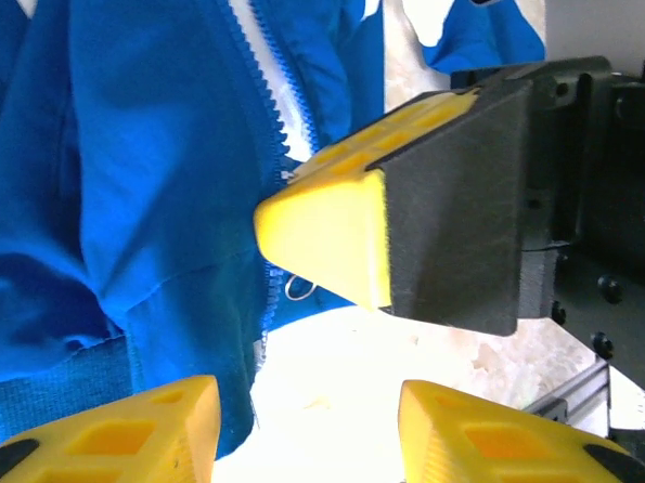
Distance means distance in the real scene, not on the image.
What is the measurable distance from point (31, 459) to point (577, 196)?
4.77 inches

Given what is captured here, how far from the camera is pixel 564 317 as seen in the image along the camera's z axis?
0.382 feet

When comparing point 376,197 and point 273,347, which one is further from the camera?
point 273,347

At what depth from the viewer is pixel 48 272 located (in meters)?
0.144

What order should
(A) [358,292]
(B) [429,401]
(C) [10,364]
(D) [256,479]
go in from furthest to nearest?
(D) [256,479] > (C) [10,364] > (A) [358,292] > (B) [429,401]

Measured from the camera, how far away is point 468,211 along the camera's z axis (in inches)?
3.75

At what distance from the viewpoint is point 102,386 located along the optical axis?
164 millimetres

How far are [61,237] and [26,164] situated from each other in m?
0.027

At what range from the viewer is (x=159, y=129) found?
0.122 metres

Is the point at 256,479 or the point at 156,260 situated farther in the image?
the point at 256,479

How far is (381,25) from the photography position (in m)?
0.298

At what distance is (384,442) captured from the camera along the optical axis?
1.016 feet

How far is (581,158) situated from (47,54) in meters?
0.171

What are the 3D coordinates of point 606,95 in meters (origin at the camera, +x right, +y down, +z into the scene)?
(0.063, -0.032, 0.096)

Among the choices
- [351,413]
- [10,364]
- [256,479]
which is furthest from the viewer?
[351,413]

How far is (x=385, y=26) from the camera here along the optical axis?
32.4 cm

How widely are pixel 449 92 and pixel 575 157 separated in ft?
0.121

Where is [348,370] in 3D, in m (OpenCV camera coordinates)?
(0.017, 0.087, 0.286)

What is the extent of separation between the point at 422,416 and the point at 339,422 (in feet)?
0.712

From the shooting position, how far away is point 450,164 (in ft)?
0.299

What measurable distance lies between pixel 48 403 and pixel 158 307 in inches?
2.98

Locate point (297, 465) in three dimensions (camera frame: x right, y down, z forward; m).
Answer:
(-0.015, 0.135, 0.254)

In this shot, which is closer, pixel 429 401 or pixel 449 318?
pixel 429 401
